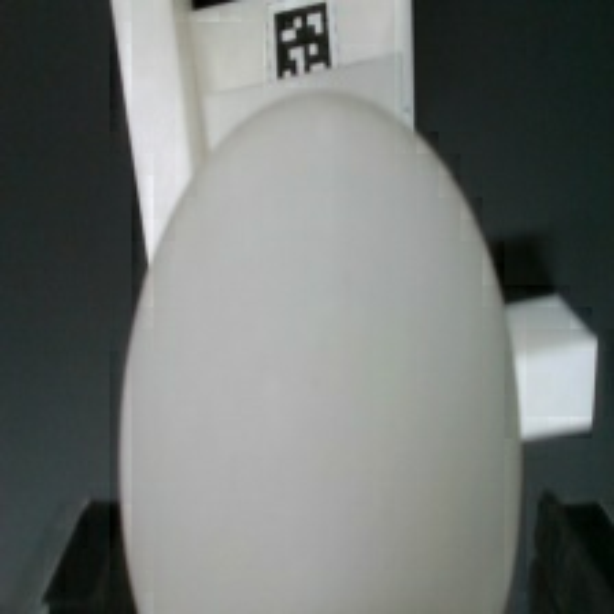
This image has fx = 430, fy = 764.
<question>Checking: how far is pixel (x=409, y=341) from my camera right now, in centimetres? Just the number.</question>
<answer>6.2</answer>
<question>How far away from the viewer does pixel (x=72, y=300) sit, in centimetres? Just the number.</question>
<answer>19.9</answer>
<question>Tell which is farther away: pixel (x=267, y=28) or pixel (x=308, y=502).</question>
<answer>pixel (x=267, y=28)</answer>
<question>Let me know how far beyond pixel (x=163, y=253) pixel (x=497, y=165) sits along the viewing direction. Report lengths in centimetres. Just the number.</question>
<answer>12.1</answer>
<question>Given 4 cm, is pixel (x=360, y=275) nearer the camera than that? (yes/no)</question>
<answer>No</answer>
